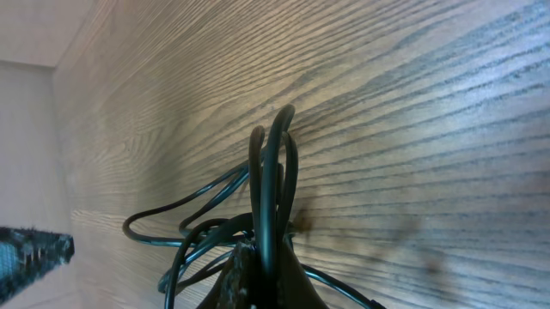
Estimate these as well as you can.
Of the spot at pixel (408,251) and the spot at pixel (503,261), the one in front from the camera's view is the spot at pixel (503,261).
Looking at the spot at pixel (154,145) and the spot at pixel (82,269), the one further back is the spot at pixel (82,269).
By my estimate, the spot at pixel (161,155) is 36.2 centimeters from the camera.
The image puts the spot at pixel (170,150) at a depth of 34.3 centimeters.
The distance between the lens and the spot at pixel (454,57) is 13.9 centimeters.
